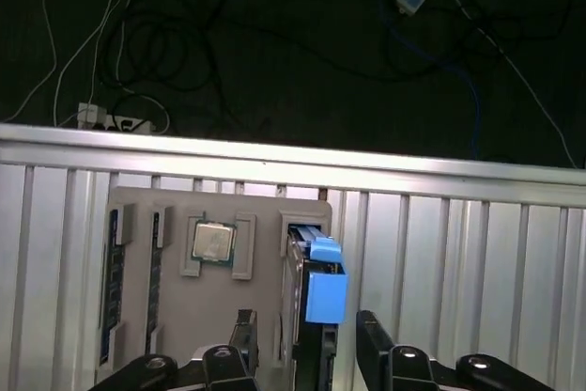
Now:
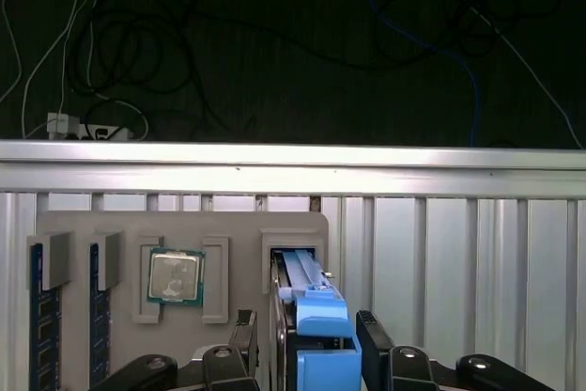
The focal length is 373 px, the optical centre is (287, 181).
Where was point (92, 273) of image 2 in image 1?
[153, 234]
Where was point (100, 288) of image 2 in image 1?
[159, 245]
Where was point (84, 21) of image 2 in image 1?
[116, 19]
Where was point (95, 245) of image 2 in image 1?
[156, 214]
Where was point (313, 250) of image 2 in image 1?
[319, 227]
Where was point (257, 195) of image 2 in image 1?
[278, 185]
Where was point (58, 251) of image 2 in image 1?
[128, 216]
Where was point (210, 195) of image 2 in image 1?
[242, 183]
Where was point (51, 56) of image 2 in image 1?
[84, 51]
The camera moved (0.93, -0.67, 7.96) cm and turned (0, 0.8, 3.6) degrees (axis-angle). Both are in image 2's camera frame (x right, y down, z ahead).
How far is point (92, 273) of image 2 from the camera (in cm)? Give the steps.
In image 1: (153, 234)
Lens distortion: small
Without the rotation = (153, 234) rotated by (0, -0.8, -3.6) degrees = (151, 243)
Parallax in x = 151 − 92 = 59 px
Pixels from centre = 151 − 287 = -136 px
Depth = (focal length × move right − pixels from centre × move ahead) ÷ parallax = (373 × 0.93 − (-136) × 7.96) ÷ 59 = (346.89 − (-1082.56)) ÷ 59 = 1429.45 ÷ 59 = 24.2 cm
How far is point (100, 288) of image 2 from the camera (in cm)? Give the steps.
In image 1: (159, 245)
Lens distortion: small
Without the rotation = (159, 245) rotated by (0, -0.8, -3.6) degrees = (157, 253)
Parallax in x = 157 − 100 = 57 px
Pixels from centre = 157 − 287 = -130 px
Depth = (focal length × move right − pixels from centre × move ahead) ÷ parallax = (373 × 0.93 − (-130) × 7.96) ÷ 57 = (346.89 − (-1034.8)) ÷ 57 = 1381.69 ÷ 57 = 24.2 cm
